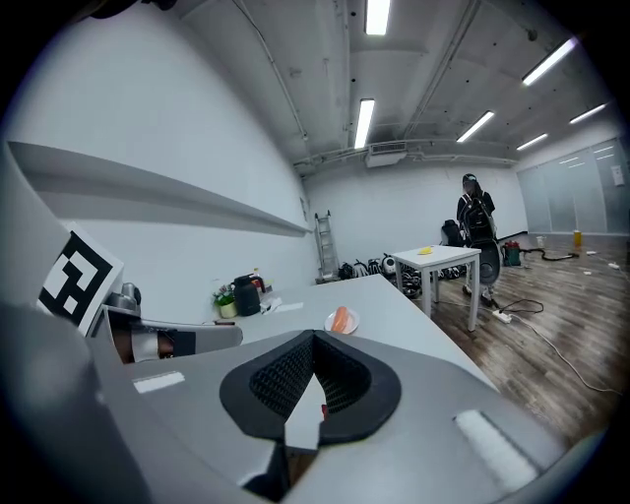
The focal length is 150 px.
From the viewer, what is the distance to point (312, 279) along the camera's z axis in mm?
3302

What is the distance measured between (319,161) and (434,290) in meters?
3.657

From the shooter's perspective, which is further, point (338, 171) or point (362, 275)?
point (338, 171)

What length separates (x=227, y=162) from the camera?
36.73 inches

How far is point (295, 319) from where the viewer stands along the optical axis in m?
0.656

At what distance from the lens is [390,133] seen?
303.5 centimetres

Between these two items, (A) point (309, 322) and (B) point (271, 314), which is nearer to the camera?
(A) point (309, 322)

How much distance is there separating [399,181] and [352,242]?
7.493ft

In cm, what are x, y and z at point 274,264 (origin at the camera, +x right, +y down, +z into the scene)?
(-48.8, 12.5, 173.8)

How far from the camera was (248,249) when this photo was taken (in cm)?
129.5

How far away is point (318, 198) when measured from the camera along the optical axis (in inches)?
163.83

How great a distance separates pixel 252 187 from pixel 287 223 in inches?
39.82

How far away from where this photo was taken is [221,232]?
0.994 m

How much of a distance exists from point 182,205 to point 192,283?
1.506 ft

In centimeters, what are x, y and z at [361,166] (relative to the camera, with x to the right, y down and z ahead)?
(137.6, -256.3, 390.3)

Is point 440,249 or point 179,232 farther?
point 440,249

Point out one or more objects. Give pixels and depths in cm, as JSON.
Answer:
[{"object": "plate", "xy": [352, 321], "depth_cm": 52.0}]

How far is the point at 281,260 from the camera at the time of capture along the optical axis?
1.939 m
